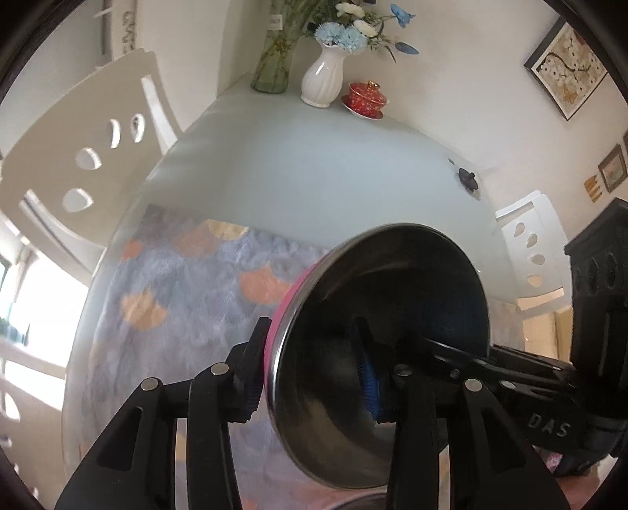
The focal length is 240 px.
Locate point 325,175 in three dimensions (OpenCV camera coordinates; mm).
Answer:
(23, -137, 368)

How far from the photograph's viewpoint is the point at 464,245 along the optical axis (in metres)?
0.41

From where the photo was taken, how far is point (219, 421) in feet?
0.17

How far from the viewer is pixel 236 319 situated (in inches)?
9.30

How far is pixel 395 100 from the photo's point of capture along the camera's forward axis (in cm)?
51.0

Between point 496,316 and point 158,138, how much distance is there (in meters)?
0.75

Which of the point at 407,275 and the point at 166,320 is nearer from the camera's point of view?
the point at 407,275

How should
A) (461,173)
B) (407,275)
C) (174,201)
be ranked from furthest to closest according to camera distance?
(461,173) > (174,201) > (407,275)

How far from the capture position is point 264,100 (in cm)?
43.5

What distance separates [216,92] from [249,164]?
0.863ft

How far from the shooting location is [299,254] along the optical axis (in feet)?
0.96

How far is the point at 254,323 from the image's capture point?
240 mm

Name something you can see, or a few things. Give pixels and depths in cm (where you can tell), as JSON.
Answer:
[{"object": "pale table", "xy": [314, 165], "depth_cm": 37.3}, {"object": "red lidded cup", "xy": [365, 98], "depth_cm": 43.9}, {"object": "glass vase", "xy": [271, 67]}, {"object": "white vase", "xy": [322, 79], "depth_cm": 40.8}]

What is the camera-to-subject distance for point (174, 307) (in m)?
0.22

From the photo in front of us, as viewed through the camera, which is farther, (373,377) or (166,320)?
(166,320)

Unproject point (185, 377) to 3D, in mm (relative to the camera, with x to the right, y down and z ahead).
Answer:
(-122, 112, 193)

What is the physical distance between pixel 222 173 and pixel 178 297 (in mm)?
185

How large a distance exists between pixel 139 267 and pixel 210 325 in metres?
0.11
